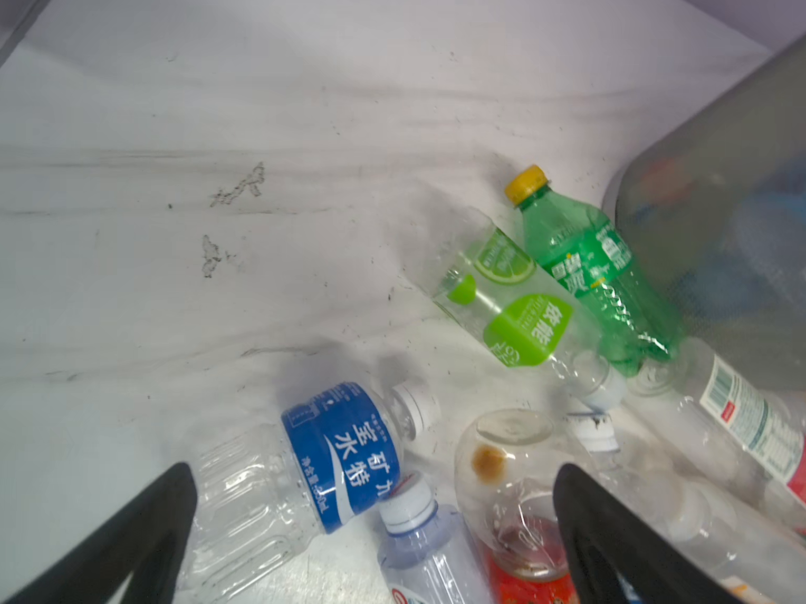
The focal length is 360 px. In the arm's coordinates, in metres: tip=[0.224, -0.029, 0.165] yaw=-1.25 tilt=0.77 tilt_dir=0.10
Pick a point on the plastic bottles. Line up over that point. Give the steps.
Plastic bottles: pixel (779, 229)
Spot straight below the gripper: (336, 443)
Offset right in the picture ≈ 0.280 m
Offset up in the picture ≈ 0.117 m
Picture right, in the arm's axes = (cos(yaw), sin(yaw)) = (cos(-1.25), sin(-1.25)) = (0.315, -0.949)
Picture up, in the arm's axes = (-sin(yaw), cos(yaw)) = (0.949, 0.315)
Move = offset right · picture right + offset up · picture up = 0.280 · (0.315, -0.949) + 0.117 · (0.949, 0.315) = (0.199, -0.229) m
Goal = tip + move = (0.224, -0.029) + (0.199, -0.229) = (0.423, -0.258) m
Length of the move = √(0.199² + (-0.229)²) = 0.303 m
Lined up already (within 0.02 m)? 0.303 ≥ 0.02, so no
